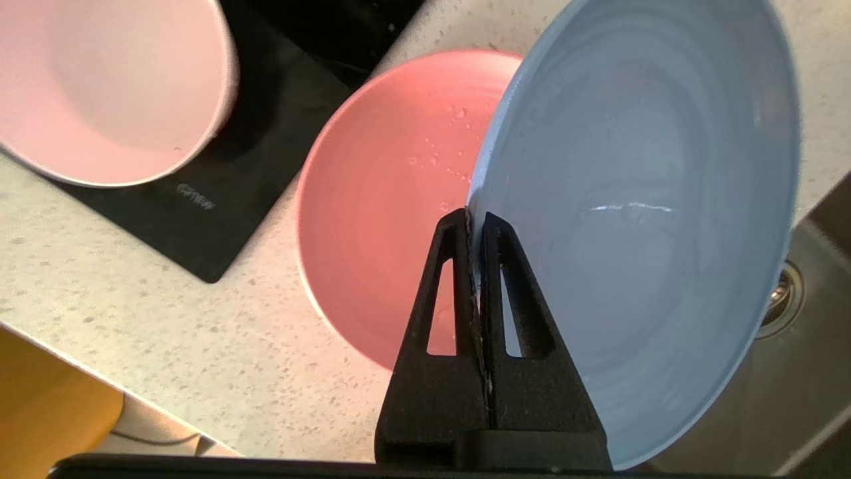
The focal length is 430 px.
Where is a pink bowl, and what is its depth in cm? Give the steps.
Position in the image: (391, 160)
Edge pixels: (325, 318), (442, 53)
Size in the image = √((442 - 325)² + (318 - 53)²) = 290 px
True size ≈ 16.2 cm
Distance from the camera = focal length × true size / size in the image = 430 × 16.2 / 290 = 24.0 cm
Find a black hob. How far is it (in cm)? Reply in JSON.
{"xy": [311, 45], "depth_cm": 24.2}
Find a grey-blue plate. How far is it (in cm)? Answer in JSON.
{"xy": [636, 173], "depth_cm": 18.7}
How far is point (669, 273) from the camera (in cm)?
21.0
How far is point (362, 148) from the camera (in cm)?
24.7
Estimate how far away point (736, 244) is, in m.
0.215
